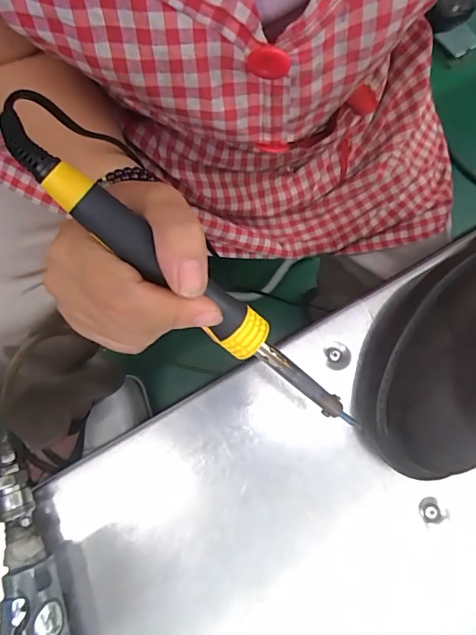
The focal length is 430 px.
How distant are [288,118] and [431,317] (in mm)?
163

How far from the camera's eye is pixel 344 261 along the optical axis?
627 millimetres

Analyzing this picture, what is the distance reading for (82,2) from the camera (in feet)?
0.661

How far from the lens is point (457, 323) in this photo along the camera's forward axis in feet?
0.904

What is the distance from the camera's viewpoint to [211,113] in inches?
10.45

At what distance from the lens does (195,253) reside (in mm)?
183

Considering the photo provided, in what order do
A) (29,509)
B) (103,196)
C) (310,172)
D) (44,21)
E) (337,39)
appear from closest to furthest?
1. (103,196)
2. (44,21)
3. (337,39)
4. (29,509)
5. (310,172)

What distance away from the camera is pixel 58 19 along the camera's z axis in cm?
20.6

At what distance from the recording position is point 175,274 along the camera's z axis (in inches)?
7.02

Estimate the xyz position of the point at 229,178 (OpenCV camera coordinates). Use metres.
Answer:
(-0.009, -0.150, 0.452)

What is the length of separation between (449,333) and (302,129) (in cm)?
17.1

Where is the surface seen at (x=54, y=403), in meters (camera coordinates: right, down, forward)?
(-0.280, 0.128, 0.668)

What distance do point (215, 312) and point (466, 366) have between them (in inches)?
6.77

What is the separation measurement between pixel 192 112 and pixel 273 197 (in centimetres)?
22.8

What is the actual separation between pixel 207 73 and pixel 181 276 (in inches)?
5.64

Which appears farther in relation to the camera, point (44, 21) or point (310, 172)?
point (310, 172)

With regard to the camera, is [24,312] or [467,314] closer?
[467,314]

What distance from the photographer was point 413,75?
43.6 centimetres

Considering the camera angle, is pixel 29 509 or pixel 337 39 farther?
pixel 29 509

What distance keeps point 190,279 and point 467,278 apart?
8.08 inches

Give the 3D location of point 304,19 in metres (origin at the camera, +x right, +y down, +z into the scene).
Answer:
(0.034, -0.153, 0.209)

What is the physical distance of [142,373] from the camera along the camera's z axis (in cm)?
109.5

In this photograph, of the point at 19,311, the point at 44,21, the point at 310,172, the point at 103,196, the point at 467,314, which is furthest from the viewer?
the point at 310,172
